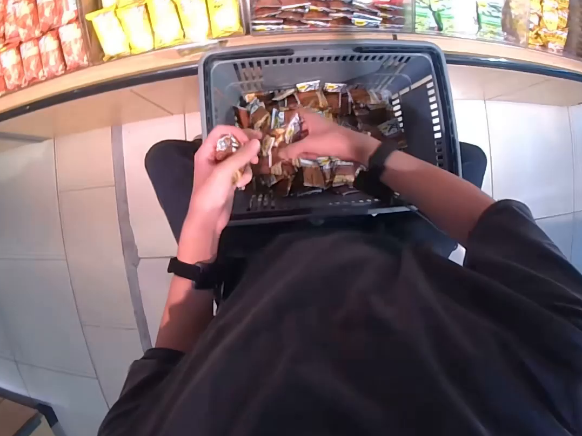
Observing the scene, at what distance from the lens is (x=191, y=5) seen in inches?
18.65

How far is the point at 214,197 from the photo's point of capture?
0.415 m

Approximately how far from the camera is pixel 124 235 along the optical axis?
1142 mm

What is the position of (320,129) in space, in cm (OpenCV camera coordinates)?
(4.9, -14.4, 53.0)

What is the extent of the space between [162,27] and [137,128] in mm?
686

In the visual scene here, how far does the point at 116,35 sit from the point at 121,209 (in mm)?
797

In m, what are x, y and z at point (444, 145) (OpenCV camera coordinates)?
(0.311, -0.143, 0.611)

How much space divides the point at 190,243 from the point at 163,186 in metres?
0.264

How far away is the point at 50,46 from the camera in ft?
1.505

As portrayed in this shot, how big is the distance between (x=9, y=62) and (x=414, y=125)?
921mm

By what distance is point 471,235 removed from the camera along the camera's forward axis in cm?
37.4

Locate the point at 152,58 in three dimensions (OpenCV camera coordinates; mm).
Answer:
(-266, -310, 552)

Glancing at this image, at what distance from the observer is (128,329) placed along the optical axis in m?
1.179

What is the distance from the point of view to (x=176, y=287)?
42.3 centimetres

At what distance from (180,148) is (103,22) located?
0.973 feet

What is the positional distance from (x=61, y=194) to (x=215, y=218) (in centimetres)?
108.2

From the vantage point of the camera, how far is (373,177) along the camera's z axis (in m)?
0.502

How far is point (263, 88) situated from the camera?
73.4 centimetres
